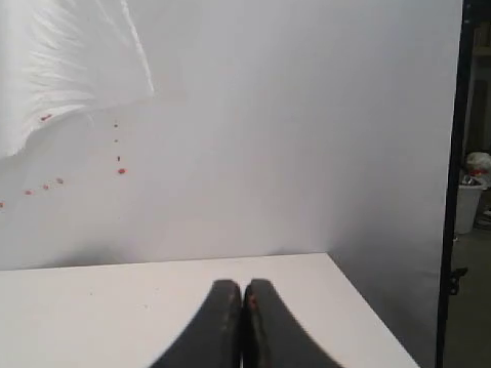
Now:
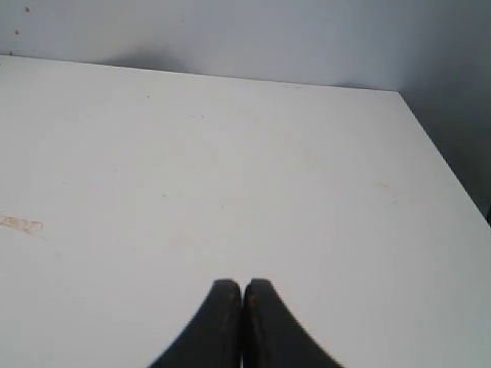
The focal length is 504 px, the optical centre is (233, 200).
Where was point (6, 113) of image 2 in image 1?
out of view
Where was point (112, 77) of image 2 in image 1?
[55, 279]
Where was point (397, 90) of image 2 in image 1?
[325, 252]
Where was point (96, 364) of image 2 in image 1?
out of view
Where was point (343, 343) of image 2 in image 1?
out of view
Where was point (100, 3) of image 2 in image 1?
[41, 214]
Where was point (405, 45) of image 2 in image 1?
[322, 213]
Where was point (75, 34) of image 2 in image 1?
[17, 244]
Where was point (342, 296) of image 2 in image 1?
out of view
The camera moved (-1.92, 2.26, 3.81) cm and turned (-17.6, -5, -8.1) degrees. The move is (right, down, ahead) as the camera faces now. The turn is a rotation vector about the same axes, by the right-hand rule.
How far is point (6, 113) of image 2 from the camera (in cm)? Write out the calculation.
Match in image 1: out of view, so can't triangulate
Depth ≈ 55.5 cm
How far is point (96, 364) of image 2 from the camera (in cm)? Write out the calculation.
Match in image 1: out of view, so can't triangulate
Depth ≈ 30.3 cm
